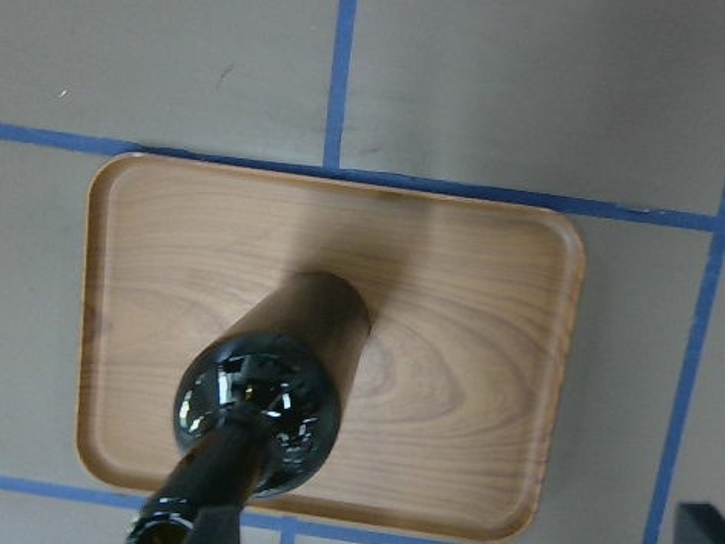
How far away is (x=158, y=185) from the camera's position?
1.490 ft

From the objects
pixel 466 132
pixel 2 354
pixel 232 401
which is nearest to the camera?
pixel 232 401

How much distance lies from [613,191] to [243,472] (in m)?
0.289

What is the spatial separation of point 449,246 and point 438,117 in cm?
8.0

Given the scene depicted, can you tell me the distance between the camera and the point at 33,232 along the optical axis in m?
0.470

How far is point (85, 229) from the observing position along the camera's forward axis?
18.03 inches

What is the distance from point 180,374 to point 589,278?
0.272m

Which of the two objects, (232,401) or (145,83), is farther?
(145,83)

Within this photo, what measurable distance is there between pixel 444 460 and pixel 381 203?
0.576 ft

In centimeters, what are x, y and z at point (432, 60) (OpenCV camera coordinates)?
(4.2, -12.6, 42.4)

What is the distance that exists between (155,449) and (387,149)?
255 mm

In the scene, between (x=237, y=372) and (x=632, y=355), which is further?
(x=632, y=355)

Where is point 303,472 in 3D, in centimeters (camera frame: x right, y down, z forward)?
(-2.5, 8.4, 30.0)

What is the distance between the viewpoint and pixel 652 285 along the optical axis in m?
0.437

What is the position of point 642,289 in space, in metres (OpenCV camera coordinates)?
(0.176, 0.011, 0.438)

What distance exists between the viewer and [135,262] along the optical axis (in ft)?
1.527

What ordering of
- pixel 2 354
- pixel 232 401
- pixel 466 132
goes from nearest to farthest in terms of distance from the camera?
pixel 232 401 → pixel 466 132 → pixel 2 354

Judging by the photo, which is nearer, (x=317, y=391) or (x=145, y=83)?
(x=317, y=391)

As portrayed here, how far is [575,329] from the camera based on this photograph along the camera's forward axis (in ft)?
1.468

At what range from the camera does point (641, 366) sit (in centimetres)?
44.8

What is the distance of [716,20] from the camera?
0.404 metres

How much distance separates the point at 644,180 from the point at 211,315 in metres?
0.285

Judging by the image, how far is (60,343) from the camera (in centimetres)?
48.3
